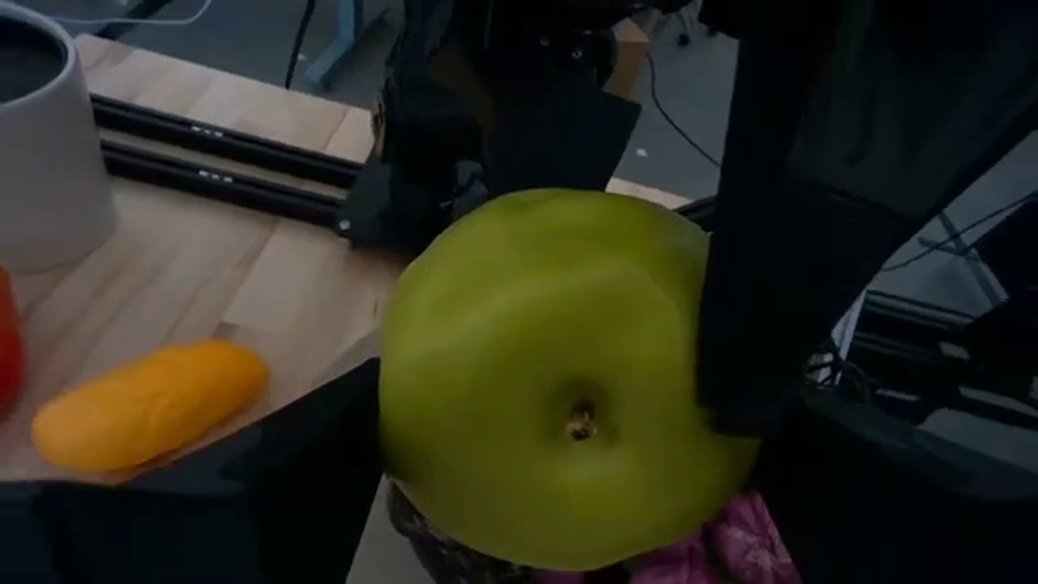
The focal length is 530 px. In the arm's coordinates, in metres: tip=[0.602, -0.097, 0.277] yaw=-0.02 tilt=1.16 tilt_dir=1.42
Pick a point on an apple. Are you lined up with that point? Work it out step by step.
Apple: pixel (560, 461)
Where the gripper would land if lowered straight down: (571, 388)
Offset right in the image: about -0.008 m
Offset up in the image: about -0.022 m
Image right, in the arm's axes = (cos(yaw), sin(yaw)) = (cos(-0.02), sin(-0.02)) = (1.000, -0.020)
Image up, in the arm's axes = (-sin(yaw), cos(yaw)) = (0.020, 1.000)
Move = offset right * image right + offset up * image up = -0.008 * (1.000, -0.020) + (-0.022) * (0.020, 1.000) = (-0.008, -0.022) m
Goal = tip + move = (0.602, -0.097) + (-0.008, -0.022) = (0.594, -0.119) m
Distance to move = sqrt((-0.008)^2 + (-0.022)^2) = 0.023 m
Lined up (within 0.02 m)? 0.023 >= 0.02, so no
